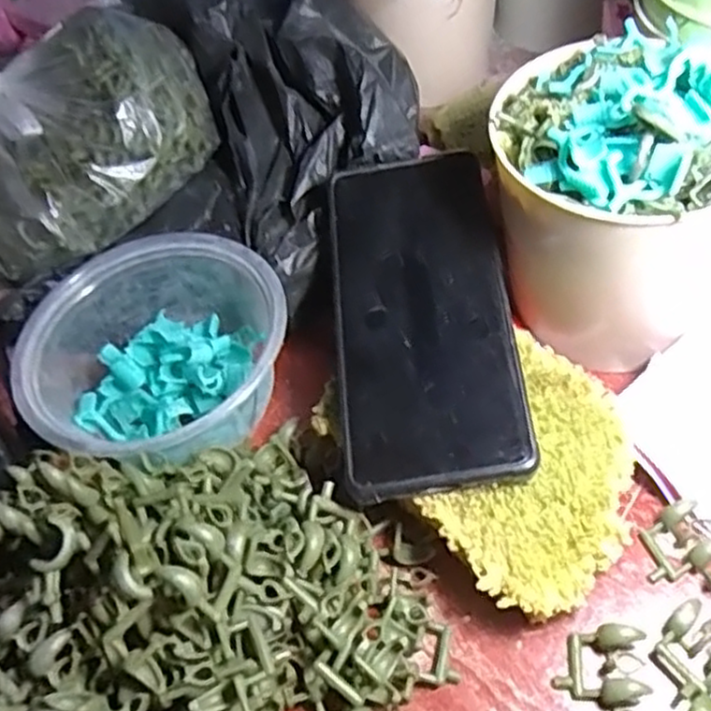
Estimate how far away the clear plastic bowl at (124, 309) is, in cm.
33.6
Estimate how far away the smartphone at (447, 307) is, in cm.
32.1
